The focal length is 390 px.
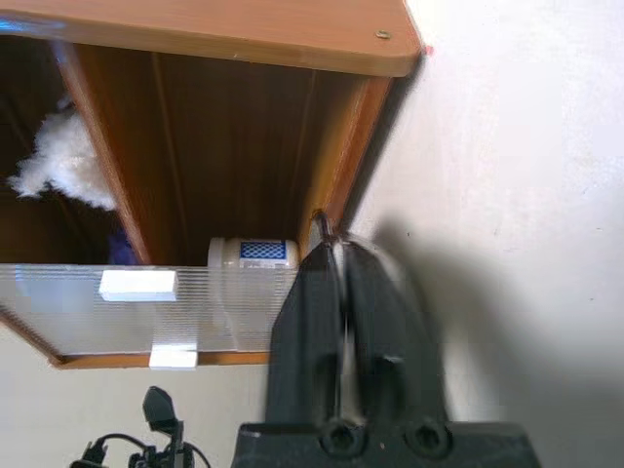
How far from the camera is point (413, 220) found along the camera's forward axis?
198mm

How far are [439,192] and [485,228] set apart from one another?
0.112 feet

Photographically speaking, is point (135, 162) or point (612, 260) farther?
point (135, 162)

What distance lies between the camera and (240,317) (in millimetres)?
440

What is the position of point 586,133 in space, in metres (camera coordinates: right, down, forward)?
(0.077, -0.028, 0.105)

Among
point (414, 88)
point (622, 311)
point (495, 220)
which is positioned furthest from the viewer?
point (414, 88)

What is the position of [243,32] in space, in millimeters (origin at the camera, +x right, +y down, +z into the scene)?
(-29, -92, 175)

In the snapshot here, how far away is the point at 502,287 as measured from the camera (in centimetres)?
13.8

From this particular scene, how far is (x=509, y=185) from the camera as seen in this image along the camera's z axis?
0.13m

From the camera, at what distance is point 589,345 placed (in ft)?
0.35

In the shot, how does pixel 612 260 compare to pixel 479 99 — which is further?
pixel 479 99

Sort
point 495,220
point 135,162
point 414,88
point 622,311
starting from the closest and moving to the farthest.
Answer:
point 622,311 < point 495,220 < point 414,88 < point 135,162

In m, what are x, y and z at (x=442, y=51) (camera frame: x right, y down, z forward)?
(0.060, -0.081, 0.170)

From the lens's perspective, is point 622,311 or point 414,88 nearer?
point 622,311

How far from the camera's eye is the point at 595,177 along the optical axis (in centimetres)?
10.3

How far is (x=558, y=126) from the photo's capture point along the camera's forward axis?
113 millimetres

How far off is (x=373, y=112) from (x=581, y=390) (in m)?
0.16

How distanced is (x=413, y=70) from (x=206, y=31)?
0.10m

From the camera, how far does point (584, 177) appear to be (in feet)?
0.35

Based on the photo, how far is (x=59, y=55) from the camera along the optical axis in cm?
18.4

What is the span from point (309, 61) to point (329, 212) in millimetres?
130

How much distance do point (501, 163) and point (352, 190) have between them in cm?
16.6

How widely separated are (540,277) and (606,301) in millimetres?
21
